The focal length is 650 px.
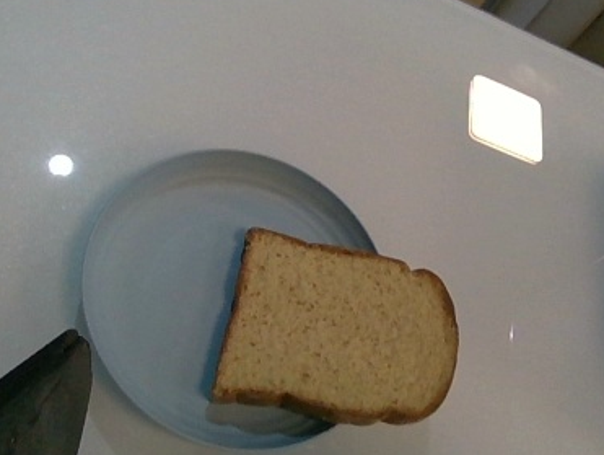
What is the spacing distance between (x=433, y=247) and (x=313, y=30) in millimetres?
228

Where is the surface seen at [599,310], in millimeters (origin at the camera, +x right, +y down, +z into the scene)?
(249, 69, 544)

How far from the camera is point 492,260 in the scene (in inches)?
20.74

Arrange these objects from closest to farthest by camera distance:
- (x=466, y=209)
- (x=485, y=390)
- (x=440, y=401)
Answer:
(x=440, y=401), (x=485, y=390), (x=466, y=209)

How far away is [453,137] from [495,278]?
13.8cm

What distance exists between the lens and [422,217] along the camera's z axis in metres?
0.519

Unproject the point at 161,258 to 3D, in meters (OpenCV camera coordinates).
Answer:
(-0.087, 0.019, 0.406)

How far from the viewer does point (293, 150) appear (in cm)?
50.0

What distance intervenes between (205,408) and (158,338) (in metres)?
0.049

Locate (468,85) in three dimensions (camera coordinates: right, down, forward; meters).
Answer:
(0.161, -0.137, 0.629)

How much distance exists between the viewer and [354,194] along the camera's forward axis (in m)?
0.501

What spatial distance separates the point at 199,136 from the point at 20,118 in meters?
0.122

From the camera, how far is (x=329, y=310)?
39.6 cm

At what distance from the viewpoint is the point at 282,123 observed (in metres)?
0.511

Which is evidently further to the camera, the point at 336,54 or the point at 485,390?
the point at 336,54

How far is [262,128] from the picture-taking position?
50.1 centimetres

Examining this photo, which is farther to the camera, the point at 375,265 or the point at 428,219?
the point at 428,219

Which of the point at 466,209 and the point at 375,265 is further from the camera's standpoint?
the point at 466,209

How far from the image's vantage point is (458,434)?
17.14 inches

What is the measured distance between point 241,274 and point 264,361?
2.29 inches

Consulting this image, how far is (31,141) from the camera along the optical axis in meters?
0.425

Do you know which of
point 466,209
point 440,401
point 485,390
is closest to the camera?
point 440,401

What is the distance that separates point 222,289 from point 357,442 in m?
0.127
